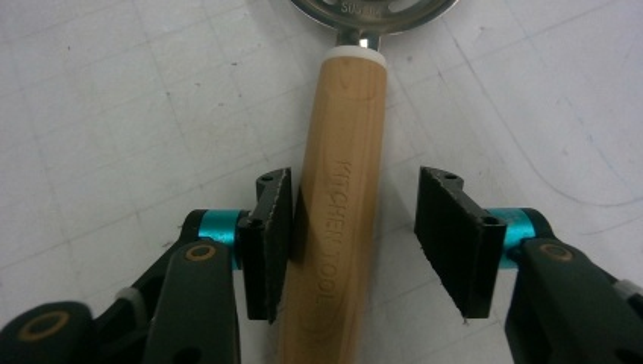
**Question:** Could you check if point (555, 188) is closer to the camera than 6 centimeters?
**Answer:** No

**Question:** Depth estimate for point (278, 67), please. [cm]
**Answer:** 11.9 centimeters

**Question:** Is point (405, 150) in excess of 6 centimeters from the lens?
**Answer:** Yes

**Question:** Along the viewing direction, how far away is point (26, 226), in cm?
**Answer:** 11.1 centimeters

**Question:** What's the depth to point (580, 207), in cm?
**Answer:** 11.0 centimeters

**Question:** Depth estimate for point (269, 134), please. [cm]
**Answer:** 11.5 centimeters

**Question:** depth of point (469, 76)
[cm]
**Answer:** 11.8 centimeters

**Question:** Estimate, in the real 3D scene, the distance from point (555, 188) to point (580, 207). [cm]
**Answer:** 1.0 centimeters

